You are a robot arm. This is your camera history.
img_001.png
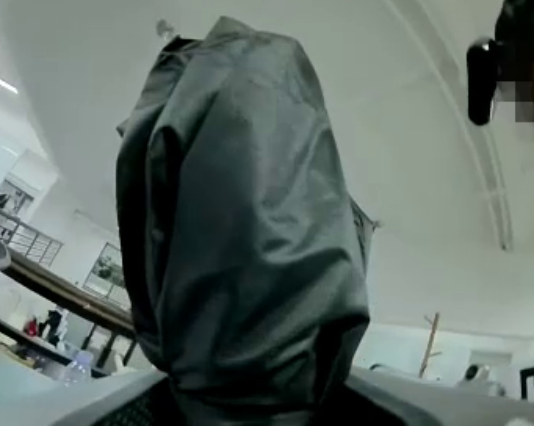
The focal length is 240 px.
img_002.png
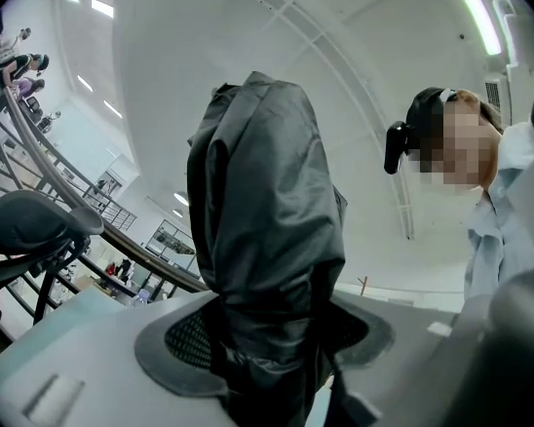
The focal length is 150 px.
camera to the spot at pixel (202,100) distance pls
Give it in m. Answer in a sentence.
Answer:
From the viewpoint of this photo, the spot at pixel (202,100) is 2.51m away.
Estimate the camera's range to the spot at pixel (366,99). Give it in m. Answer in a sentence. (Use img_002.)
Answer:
Looking through the camera, the spot at pixel (366,99) is about 1.44m away.
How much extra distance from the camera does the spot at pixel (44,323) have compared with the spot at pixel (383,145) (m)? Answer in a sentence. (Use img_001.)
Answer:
From the camera, the spot at pixel (44,323) is more distant than the spot at pixel (383,145) by 2.35m.
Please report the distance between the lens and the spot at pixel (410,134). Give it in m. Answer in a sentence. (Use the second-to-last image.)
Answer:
The spot at pixel (410,134) has a depth from the camera of 2.42m.
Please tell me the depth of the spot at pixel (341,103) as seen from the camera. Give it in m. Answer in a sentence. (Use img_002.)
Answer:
The z-distance from the camera to the spot at pixel (341,103) is 1.68m.
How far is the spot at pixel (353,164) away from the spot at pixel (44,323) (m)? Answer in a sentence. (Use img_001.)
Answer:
Between the spot at pixel (353,164) and the spot at pixel (44,323), the distance is 9.27m.
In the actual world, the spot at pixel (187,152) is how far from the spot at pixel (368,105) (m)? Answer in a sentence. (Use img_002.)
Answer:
Between the spot at pixel (187,152) and the spot at pixel (368,105), the distance is 4.33m.
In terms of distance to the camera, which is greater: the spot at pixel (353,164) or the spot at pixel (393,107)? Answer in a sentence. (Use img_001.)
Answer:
Between the spot at pixel (353,164) and the spot at pixel (393,107), the object deeper in the scene is the spot at pixel (353,164).
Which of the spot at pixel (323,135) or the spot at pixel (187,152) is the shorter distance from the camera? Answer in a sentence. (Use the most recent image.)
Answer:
When the spot at pixel (323,135) and the spot at pixel (187,152) are compared by distance to the camera, the closer is the spot at pixel (323,135).
